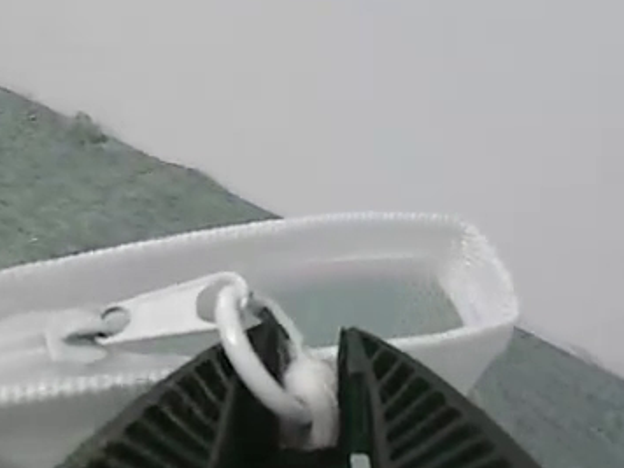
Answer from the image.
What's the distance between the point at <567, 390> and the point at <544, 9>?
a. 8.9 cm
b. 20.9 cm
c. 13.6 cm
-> b.
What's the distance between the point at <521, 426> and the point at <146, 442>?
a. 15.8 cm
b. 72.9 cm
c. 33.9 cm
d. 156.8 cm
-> c.
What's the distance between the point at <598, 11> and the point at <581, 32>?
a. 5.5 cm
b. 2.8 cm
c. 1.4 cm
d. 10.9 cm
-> c.
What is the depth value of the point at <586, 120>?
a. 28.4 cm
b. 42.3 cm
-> b.
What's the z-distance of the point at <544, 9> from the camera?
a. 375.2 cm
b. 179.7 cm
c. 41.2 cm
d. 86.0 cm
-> c.
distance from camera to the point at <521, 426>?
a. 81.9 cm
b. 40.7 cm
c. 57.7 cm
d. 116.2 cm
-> b.
